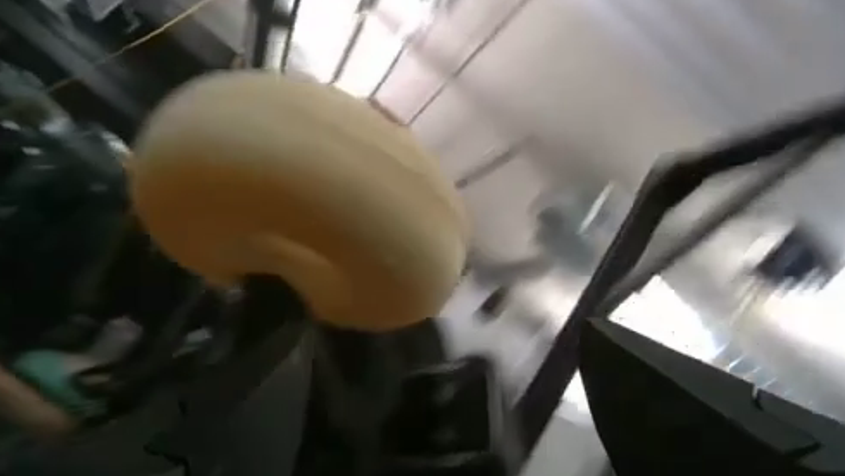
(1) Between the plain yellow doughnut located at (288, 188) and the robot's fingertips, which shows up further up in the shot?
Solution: the plain yellow doughnut located at (288, 188)
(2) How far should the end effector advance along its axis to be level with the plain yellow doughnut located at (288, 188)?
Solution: 8 mm
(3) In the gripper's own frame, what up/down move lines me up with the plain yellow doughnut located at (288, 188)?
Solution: 29 mm up
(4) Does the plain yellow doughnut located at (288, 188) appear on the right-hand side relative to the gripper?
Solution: no
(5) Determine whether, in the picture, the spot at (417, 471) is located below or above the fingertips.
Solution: below
